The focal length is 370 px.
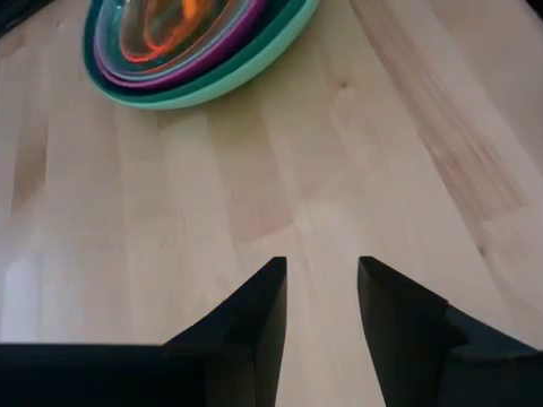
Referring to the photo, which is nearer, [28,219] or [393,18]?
[393,18]

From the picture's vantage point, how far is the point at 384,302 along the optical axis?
8.1cm

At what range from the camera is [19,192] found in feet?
1.26

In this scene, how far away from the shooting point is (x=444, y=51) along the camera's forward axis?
0.24m

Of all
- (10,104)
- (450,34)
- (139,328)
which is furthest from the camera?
(10,104)

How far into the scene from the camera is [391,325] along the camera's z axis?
77 millimetres

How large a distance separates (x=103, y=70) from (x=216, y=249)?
194mm

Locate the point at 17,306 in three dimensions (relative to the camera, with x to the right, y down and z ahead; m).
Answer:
(-0.223, 0.091, 0.328)

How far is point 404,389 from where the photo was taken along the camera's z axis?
2.83 inches

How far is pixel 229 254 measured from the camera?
257mm

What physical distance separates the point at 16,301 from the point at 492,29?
1.425 feet

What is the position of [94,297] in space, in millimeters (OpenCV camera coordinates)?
(-140, 75, 295)

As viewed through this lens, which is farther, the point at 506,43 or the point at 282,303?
the point at 506,43

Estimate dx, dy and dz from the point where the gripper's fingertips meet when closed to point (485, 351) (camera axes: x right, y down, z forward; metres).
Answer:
(0.018, 0.003, -0.054)

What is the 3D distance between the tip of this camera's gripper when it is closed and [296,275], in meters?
0.13

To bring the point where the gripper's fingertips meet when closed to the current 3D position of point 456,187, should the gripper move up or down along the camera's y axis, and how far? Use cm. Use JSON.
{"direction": "up", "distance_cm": 3.0}

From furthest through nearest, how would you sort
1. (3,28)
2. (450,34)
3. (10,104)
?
1. (3,28)
2. (10,104)
3. (450,34)

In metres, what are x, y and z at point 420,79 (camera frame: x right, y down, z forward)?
(0.101, -0.084, 0.243)

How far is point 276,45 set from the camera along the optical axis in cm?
25.2

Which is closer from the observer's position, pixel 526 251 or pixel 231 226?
pixel 526 251

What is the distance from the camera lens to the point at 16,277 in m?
0.34

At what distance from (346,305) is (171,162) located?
0.19 meters

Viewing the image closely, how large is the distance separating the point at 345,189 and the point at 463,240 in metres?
0.08

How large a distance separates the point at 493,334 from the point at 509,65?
22.4 cm

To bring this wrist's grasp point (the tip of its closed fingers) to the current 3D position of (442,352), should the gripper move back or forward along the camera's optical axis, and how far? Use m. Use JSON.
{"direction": "back", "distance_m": 0.052}

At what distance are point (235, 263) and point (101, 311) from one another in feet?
0.40

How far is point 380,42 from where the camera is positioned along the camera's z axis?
266 mm
